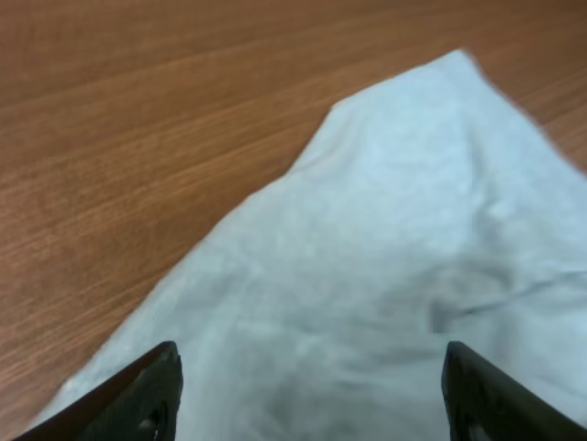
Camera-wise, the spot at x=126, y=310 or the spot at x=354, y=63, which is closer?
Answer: I'd say the spot at x=126, y=310.
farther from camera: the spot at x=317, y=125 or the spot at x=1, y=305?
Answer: That would be the spot at x=317, y=125.
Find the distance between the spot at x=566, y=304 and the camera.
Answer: About 18.4 centimeters from the camera.
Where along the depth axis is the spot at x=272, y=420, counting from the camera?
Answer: It's 14.3 centimeters away.
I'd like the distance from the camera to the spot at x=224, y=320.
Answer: 15.8 centimeters.
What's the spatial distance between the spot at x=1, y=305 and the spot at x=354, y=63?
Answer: Around 21.6 centimeters, point to point.
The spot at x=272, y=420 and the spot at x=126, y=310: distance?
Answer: roughly 6.9 centimeters
